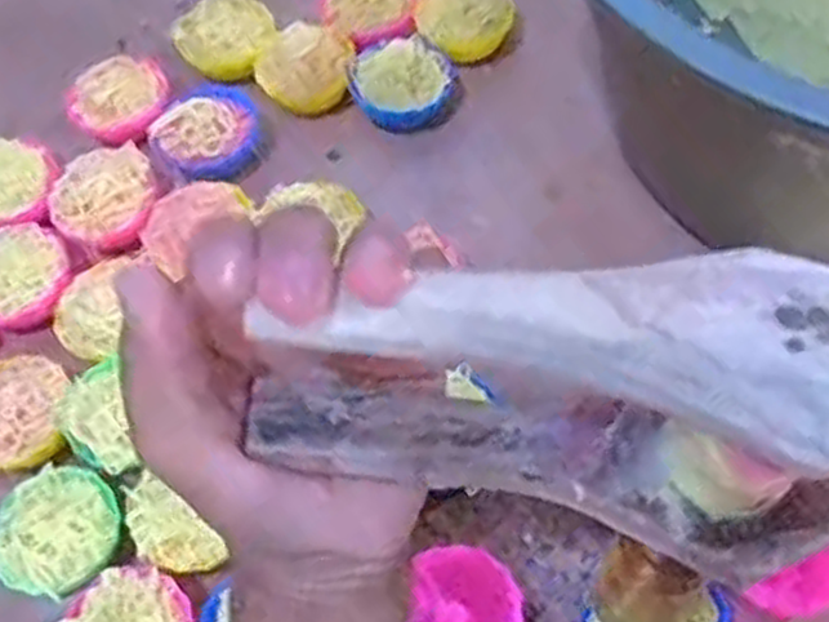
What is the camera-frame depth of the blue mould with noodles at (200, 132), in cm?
60.0
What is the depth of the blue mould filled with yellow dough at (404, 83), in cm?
61.1
